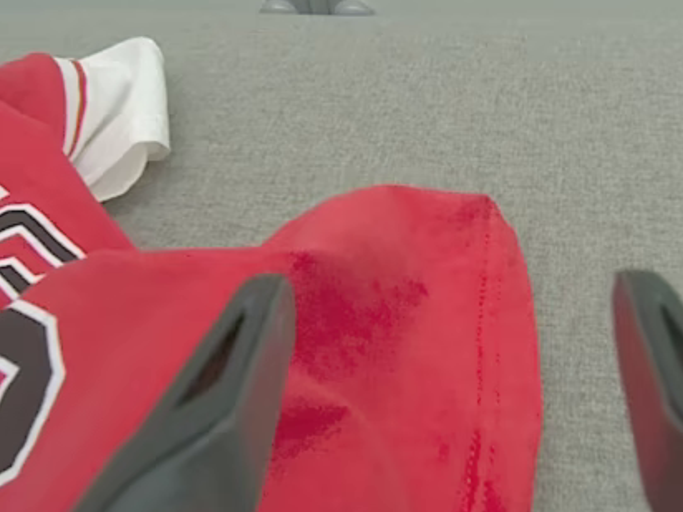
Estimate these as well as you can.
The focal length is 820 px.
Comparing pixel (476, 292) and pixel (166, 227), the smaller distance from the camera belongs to pixel (476, 292).
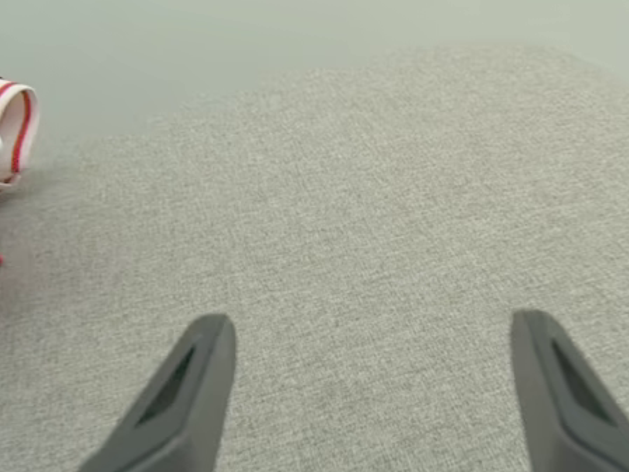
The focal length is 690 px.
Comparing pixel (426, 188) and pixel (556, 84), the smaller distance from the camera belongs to pixel (426, 188).
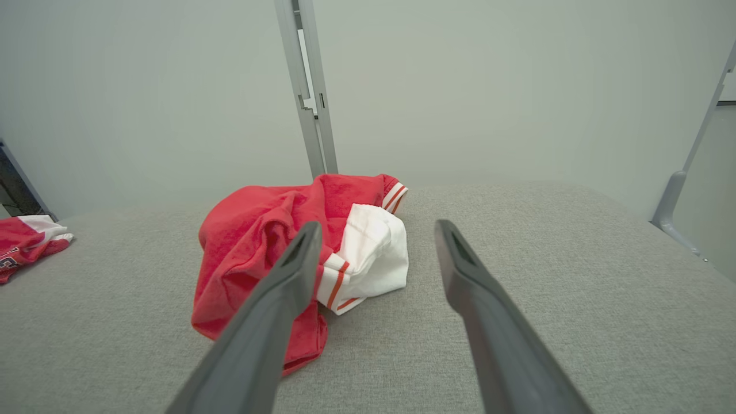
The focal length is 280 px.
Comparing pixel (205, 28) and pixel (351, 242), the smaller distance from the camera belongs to pixel (351, 242).
